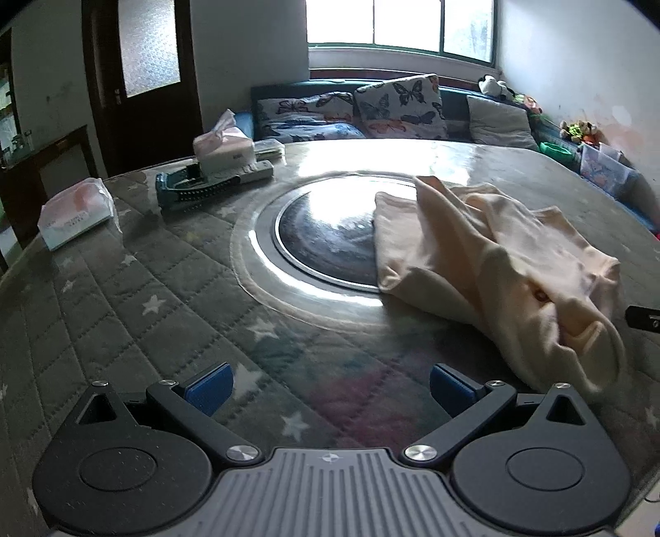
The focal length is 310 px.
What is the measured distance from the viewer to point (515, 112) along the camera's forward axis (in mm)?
1807

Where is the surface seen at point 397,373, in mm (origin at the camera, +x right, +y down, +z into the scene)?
(41, 52, 186)

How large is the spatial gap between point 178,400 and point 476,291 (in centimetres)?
19.4

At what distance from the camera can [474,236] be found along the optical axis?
190mm

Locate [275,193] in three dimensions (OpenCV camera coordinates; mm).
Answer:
(-74, -127, 384)

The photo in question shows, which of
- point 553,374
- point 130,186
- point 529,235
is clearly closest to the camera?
point 553,374

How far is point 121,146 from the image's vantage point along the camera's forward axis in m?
1.816

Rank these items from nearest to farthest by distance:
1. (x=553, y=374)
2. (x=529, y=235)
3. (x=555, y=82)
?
(x=553, y=374) < (x=529, y=235) < (x=555, y=82)

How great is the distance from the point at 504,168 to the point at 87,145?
2584 millimetres

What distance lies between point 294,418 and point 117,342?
15.8cm

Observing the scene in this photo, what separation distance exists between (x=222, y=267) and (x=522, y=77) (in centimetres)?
333.6

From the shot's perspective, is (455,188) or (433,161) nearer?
(455,188)

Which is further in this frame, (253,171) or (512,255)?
(253,171)

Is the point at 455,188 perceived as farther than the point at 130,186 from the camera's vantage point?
No

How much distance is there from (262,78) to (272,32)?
36.0 cm

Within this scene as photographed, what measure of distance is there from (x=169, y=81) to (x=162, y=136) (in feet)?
1.560

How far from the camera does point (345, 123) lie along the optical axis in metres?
1.689

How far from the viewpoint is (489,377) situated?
17.8 cm

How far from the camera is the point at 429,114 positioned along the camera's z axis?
5.787 feet

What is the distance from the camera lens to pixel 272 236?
30.8 centimetres

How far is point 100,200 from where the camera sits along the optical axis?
0.338 meters

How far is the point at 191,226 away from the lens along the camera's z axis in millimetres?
327

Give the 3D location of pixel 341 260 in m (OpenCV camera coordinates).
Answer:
(0.009, -0.027, 0.277)
